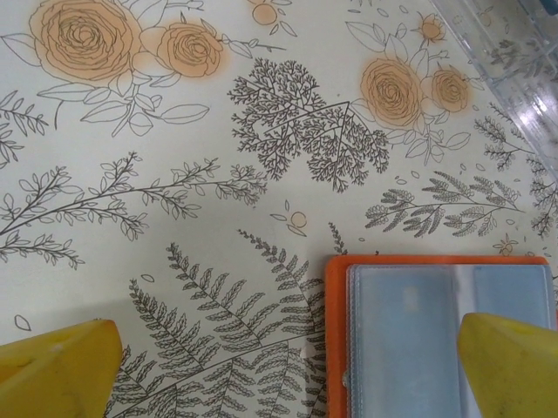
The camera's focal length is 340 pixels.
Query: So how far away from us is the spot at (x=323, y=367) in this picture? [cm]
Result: I'd estimate 15.0 centimeters.
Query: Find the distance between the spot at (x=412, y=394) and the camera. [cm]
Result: Its depth is about 14.6 centimeters.
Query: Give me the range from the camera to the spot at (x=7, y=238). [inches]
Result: Close to 4.7 inches.
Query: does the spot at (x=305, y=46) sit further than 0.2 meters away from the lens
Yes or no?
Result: no
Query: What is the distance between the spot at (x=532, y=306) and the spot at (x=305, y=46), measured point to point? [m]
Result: roughly 0.181 meters
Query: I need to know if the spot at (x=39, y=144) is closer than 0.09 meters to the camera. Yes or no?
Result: no
